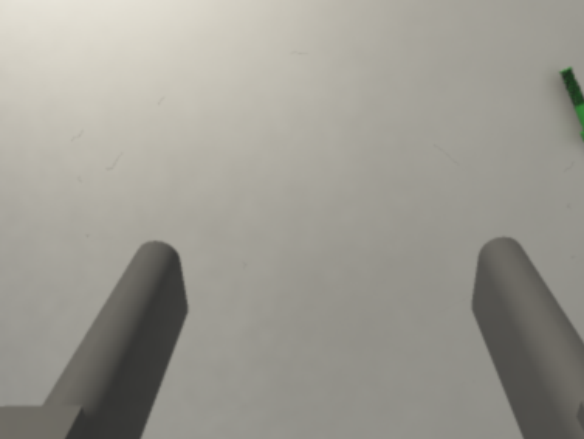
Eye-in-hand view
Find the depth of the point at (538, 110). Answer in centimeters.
It's about 22.4 centimeters away.
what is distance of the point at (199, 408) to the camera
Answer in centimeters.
22.8 centimeters, roughly.
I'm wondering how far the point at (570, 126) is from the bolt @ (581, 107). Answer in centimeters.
Looks like 1.0 centimeters.
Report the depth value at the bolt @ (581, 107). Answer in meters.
The camera is 0.217 meters from the bolt @ (581, 107).
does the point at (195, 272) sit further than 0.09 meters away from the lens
yes
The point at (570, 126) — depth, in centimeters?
The camera is 22.5 centimeters from the point at (570, 126).
